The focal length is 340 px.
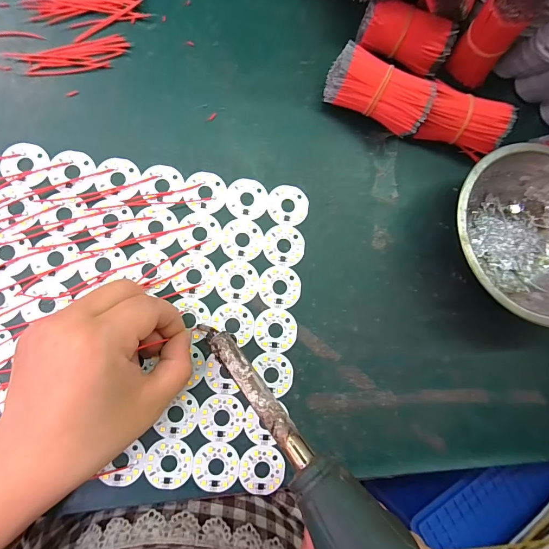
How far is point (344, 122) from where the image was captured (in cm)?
27.4

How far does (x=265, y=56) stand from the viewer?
0.880 feet

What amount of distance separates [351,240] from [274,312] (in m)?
0.080

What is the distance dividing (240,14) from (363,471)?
0.354 metres

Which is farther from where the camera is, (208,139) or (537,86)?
(537,86)

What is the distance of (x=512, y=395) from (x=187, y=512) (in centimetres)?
27.0

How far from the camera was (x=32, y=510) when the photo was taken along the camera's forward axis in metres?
0.154

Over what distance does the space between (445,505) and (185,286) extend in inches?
32.62

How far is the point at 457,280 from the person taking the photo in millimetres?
279

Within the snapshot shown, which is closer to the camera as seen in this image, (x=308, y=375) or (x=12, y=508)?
(x=12, y=508)

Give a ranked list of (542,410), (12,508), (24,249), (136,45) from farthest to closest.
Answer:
(542,410), (136,45), (24,249), (12,508)

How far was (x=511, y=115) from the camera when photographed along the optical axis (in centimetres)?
26.4

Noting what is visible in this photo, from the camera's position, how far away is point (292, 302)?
0.247 metres

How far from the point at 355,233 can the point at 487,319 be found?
0.124 m

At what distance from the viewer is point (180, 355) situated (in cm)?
20.3

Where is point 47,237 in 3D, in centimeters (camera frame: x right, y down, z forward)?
(-15.3, -2.5, 21.5)

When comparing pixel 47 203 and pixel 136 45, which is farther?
pixel 136 45

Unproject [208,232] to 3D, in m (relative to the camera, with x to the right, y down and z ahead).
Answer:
(-0.049, -0.030, 0.239)

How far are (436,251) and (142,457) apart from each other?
260 millimetres

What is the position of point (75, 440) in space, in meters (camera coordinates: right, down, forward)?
(-0.093, 0.078, 0.151)

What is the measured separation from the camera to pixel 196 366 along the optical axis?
0.744ft

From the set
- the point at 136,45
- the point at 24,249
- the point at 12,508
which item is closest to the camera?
the point at 12,508

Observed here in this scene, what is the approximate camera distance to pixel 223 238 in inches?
9.49
